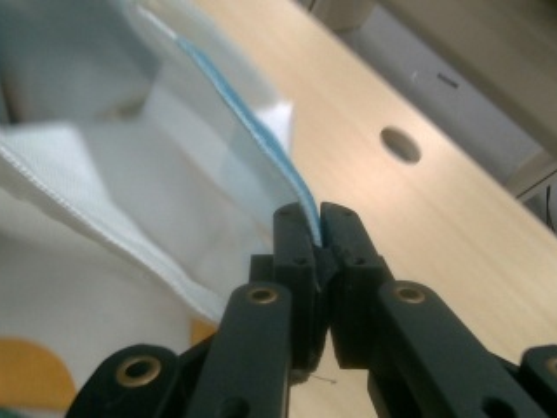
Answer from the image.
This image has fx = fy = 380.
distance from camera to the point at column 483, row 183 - 41.0cm.
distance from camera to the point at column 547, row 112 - 130.0cm.
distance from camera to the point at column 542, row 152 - 141.6cm.
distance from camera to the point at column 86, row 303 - 19.1cm.
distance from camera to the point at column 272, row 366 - 5.4cm.
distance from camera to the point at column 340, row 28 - 197.9cm.
